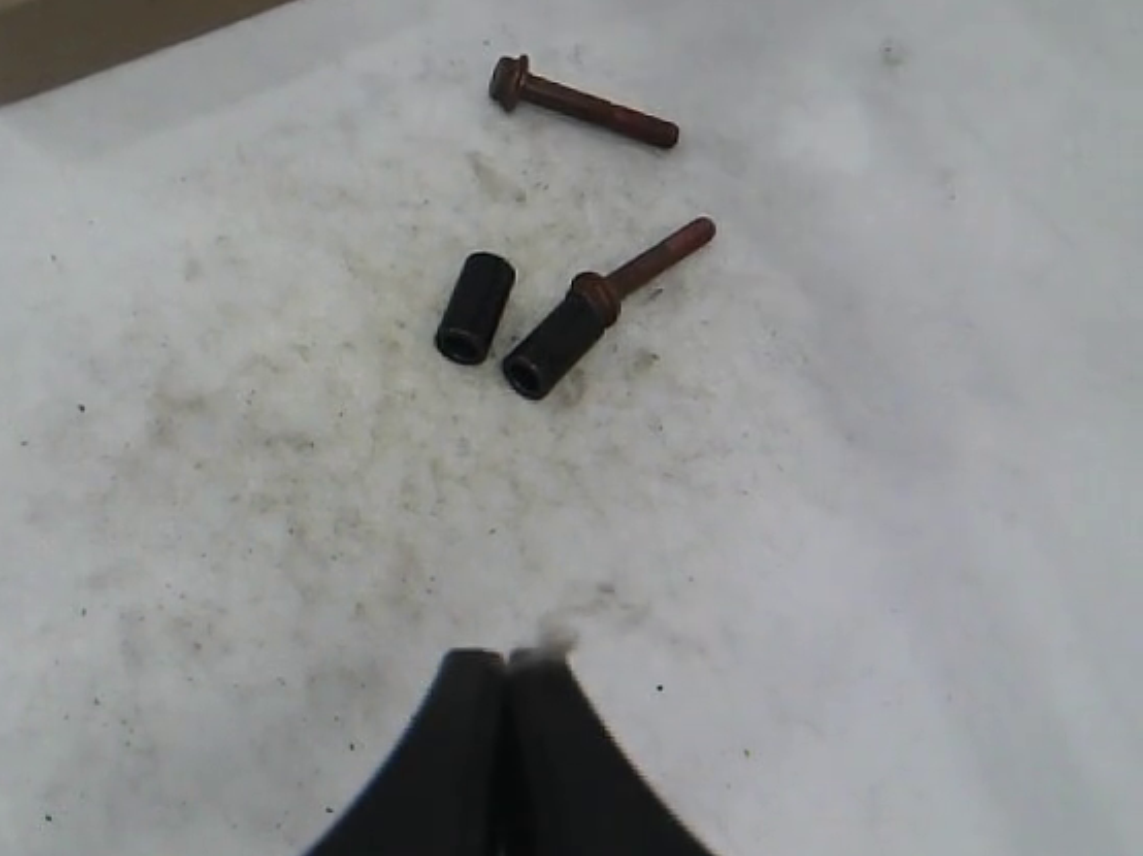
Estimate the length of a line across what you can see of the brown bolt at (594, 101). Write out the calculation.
True size ≈ 7.1 cm
Opposite edges: (494, 77), (672, 121)
Apparent size = √((672 − 494)² + (121 − 77)²) = 183 px
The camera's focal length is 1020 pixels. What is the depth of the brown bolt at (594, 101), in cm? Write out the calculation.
Depth = focal length × true size ÷ apparent size = 1020 × 7.1 ÷ 183 = 39.6 cm
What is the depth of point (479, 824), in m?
0.081
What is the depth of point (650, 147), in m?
0.391
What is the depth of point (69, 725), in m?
0.254
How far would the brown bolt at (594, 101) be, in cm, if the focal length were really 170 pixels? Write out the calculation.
Depth = focal length × true size ÷ apparent size = 170 × 7.1 ÷ 183 = 6.6 cm
